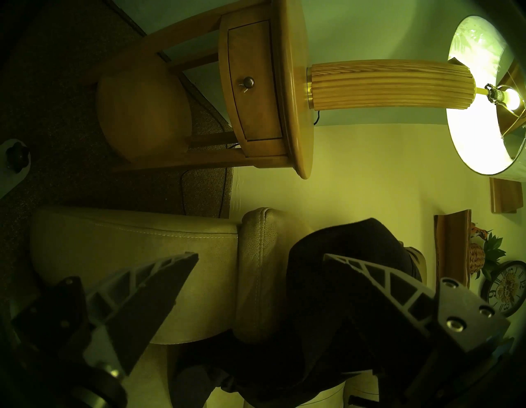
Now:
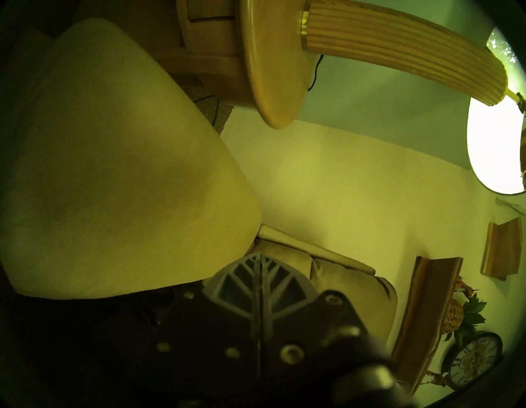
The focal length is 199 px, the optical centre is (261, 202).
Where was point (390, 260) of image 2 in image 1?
[412, 225]
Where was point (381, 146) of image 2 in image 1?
[377, 129]
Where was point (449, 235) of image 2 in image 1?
[456, 189]
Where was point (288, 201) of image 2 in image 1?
[312, 201]
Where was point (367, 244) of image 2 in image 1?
[389, 217]
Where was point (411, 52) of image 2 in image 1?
[393, 97]
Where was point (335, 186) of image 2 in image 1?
[348, 176]
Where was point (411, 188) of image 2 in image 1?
[413, 158]
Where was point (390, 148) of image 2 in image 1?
[385, 128]
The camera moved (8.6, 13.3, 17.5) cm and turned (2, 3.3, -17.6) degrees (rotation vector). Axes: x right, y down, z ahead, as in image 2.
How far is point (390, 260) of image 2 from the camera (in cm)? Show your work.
Same point in image 1: (412, 225)
Lens distortion: too large to triangulate
Depth by eye ≈ 95.4 cm
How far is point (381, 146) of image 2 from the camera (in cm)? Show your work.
Same point in image 1: (377, 129)
Lens distortion: too large to triangulate
Depth by eye ≈ 111.0 cm
